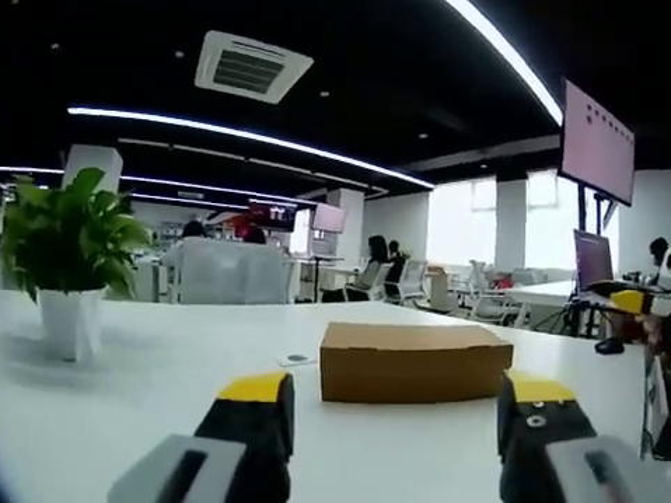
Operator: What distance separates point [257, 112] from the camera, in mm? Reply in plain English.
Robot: In camera coordinates, point [257, 112] has a depth of 3406 millimetres.
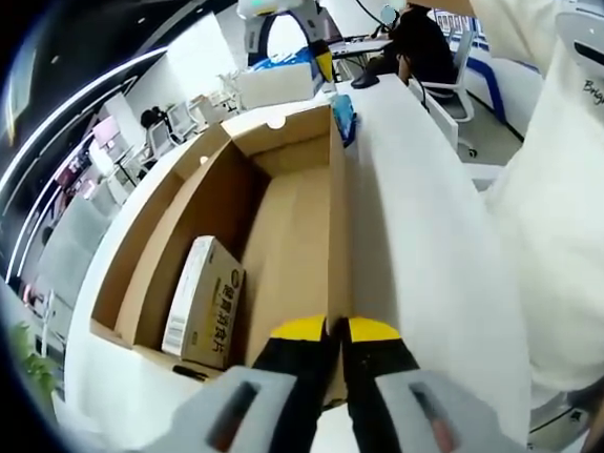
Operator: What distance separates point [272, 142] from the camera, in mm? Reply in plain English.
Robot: In camera coordinates, point [272, 142] has a depth of 289 millimetres.
